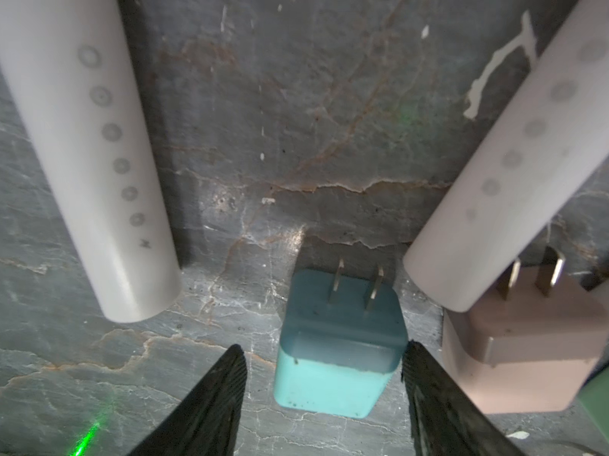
> Determine whether the point at 428,362 is located at a distance greater than 10 cm from the camera. True or false?
false
> At what distance from the camera does the point at 348,303 appear (centimetres)?
8.9 cm
> Along the viewing direction, how far away is the point at 381,105 (centimetres)?
7.3 cm
> Please report the distance between the lens and the point at 162,418. [centimetres]
16.5 cm
